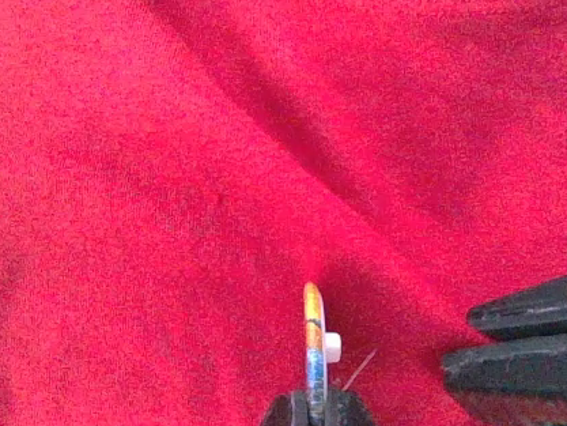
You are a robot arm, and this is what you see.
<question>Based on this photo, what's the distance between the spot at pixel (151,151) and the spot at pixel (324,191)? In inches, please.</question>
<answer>1.8 inches.</answer>
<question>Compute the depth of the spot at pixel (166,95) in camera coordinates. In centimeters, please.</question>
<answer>14.1 centimeters.</answer>
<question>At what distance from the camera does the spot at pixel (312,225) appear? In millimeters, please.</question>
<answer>126 millimeters.</answer>
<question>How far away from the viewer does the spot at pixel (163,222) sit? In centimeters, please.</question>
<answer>13.7 centimeters.</answer>
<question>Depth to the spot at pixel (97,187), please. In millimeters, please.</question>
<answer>143 millimeters.</answer>
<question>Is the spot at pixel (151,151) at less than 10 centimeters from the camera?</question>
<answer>Nope.</answer>
